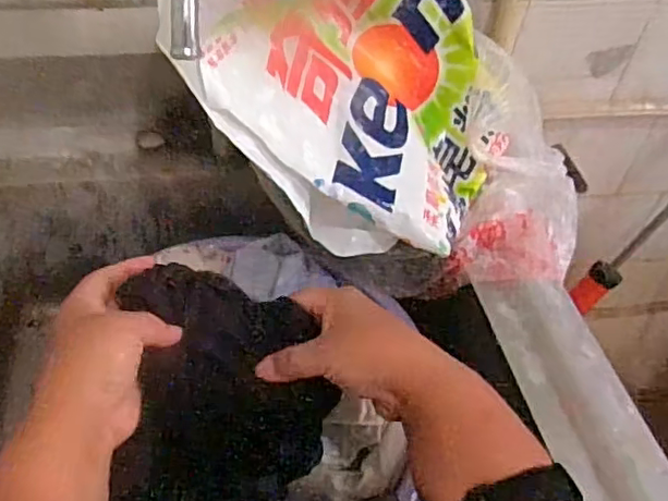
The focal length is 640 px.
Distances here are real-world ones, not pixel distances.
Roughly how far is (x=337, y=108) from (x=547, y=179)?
0.717 feet

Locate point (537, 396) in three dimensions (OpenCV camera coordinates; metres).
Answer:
(0.147, 0.107, 0.502)

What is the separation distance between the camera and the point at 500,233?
0.588 metres

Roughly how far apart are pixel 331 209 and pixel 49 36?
0.332m

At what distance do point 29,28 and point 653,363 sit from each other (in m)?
1.125

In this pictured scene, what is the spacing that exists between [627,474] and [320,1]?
0.427 m

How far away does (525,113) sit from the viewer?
2.136ft

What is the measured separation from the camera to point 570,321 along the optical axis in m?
0.546

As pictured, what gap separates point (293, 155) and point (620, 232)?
69.9 centimetres

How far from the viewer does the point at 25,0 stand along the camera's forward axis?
573mm

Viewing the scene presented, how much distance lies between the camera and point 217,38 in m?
0.483

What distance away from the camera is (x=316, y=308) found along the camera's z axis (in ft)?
1.494

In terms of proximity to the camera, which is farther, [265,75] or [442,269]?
[442,269]

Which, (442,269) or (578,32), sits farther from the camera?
(578,32)

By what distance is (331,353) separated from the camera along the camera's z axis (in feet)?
1.434

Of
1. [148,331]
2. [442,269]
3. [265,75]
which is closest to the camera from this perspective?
[148,331]

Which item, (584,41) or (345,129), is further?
(584,41)

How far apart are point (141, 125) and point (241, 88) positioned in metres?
0.188

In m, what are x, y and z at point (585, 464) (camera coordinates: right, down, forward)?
(0.167, 0.144, 0.468)

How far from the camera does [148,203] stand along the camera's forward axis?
2.131ft

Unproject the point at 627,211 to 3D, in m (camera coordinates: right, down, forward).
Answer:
(0.436, -0.063, 1.028)

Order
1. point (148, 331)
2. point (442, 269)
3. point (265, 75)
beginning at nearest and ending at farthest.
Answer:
point (148, 331) → point (265, 75) → point (442, 269)

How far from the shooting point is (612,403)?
494 mm
